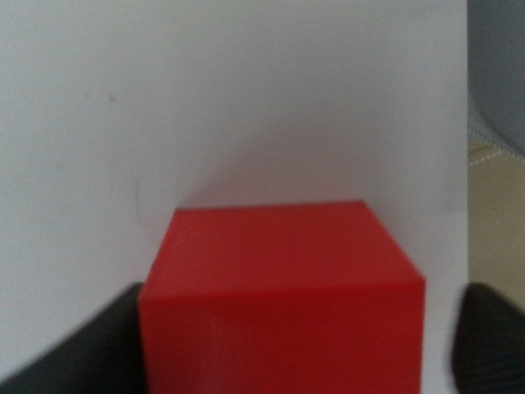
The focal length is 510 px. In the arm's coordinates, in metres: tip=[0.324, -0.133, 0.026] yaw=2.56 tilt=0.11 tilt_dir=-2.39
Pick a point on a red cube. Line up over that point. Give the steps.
Red cube: pixel (280, 297)
Where the gripper would land: (306, 325)
Gap right in the image ≈ -0.007 m
Gap up in the image ≈ 0.017 m
Image right, in the arm's axes = (cos(yaw), sin(yaw)) = (cos(2.56), sin(2.56)) = (-0.836, 0.549)
Image up, in the arm's axes = (-sin(yaw), cos(yaw)) = (-0.549, -0.836)
Move = gap right × image right + gap up × image up = -0.007 × (-0.836, 0.549) + 0.017 × (-0.549, -0.836) = (-0.003, -0.018) m
Goal = tip + move = (0.324, -0.133) + (-0.003, -0.018) = (0.321, -0.151) m
Distance to move = √((-0.003)² + (-0.018)²) = 0.018 m
Lined up to begin with (within 0.02 m)? 0.018 < 0.02, so yes
